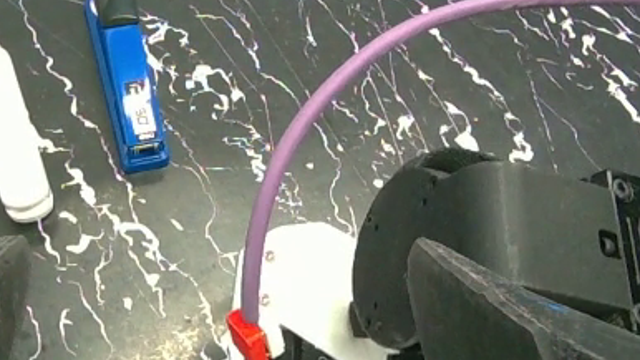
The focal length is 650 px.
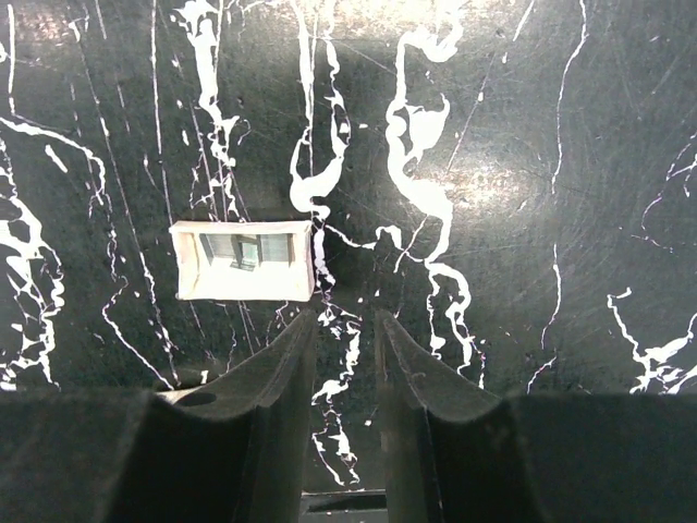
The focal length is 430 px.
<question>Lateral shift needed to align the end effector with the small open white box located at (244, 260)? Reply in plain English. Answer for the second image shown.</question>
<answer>With respect to the gripper tips, the lateral displacement of the small open white box located at (244, 260) is 0.042 metres left.</answer>
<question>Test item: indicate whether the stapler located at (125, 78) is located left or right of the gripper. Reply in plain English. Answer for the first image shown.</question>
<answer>The stapler located at (125, 78) lies to the gripper's left.</answer>
